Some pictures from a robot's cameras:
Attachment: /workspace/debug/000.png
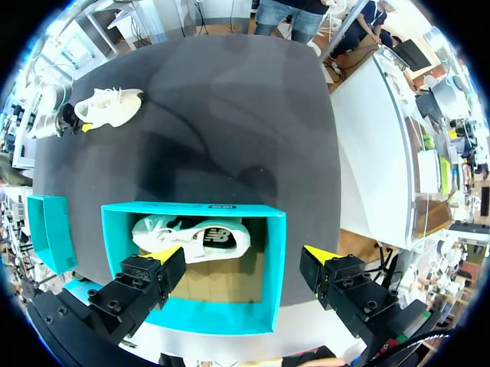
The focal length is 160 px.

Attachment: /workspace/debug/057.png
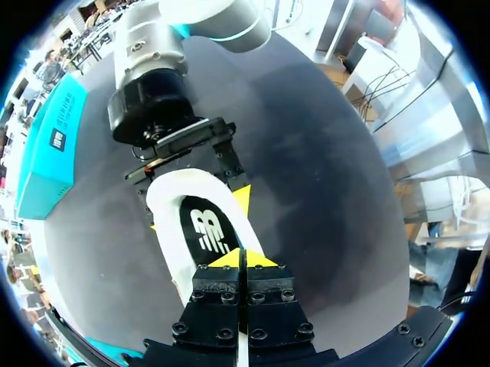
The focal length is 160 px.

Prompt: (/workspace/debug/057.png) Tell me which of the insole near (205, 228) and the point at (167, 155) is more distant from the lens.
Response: the insole near (205, 228)

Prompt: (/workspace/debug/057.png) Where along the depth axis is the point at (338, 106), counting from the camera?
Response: 0.253 meters

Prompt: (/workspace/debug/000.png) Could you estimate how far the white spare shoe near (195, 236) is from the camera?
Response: 0.291 meters

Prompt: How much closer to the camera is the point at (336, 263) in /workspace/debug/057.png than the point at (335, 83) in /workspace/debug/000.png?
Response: 1.047 meters

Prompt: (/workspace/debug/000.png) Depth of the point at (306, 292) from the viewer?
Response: 0.410 meters

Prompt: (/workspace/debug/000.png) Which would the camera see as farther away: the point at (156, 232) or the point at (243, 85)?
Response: the point at (243, 85)

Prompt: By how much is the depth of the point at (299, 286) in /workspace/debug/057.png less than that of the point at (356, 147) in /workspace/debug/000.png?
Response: 0.685 meters

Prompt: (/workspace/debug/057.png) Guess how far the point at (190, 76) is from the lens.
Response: 0.265 meters

